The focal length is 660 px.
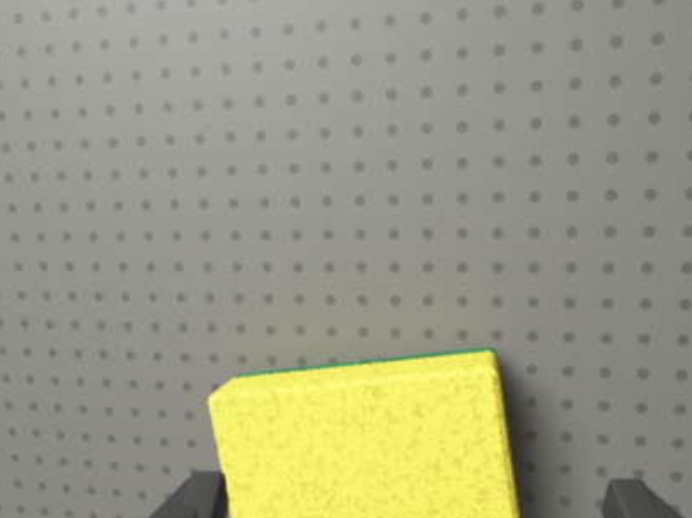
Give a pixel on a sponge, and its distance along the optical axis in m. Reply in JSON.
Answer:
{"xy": [370, 460], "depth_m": 0.240}

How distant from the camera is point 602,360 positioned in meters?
0.25

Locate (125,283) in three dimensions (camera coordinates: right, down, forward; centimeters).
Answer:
(-9.7, 1.1, 28.8)

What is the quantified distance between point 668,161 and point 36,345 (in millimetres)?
276

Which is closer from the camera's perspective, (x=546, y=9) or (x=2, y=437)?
(x=546, y=9)

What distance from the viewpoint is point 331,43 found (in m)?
0.26

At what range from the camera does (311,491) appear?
0.25m

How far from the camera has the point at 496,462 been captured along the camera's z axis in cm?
23.0

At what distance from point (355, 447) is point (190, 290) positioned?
0.324 feet

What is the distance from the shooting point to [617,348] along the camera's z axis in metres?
0.24

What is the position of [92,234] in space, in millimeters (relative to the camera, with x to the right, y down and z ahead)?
(-111, -11, 288)

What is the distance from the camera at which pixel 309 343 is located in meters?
0.27

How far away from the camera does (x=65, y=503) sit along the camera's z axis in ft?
1.02

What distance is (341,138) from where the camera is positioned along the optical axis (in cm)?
25.8

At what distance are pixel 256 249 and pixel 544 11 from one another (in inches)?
5.56
